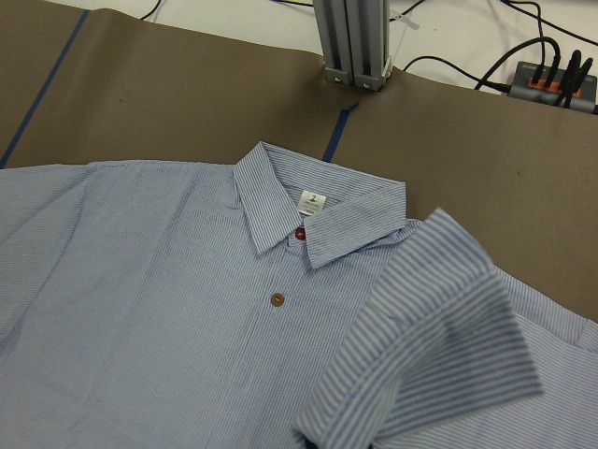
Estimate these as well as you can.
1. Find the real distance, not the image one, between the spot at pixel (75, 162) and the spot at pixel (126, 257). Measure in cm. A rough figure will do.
About 15 centimeters apart.
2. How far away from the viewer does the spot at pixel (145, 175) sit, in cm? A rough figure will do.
Estimated at 50 centimeters.
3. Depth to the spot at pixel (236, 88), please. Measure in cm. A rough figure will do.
Looks like 51 centimeters.
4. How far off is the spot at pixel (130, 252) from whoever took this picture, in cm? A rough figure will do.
Approximately 47 centimeters.
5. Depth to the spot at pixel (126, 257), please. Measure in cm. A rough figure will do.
Close to 47 centimeters.
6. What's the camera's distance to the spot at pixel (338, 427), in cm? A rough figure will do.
Roughly 13 centimeters from the viewpoint.
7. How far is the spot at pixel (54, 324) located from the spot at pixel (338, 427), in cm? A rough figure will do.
I get 43 centimeters.
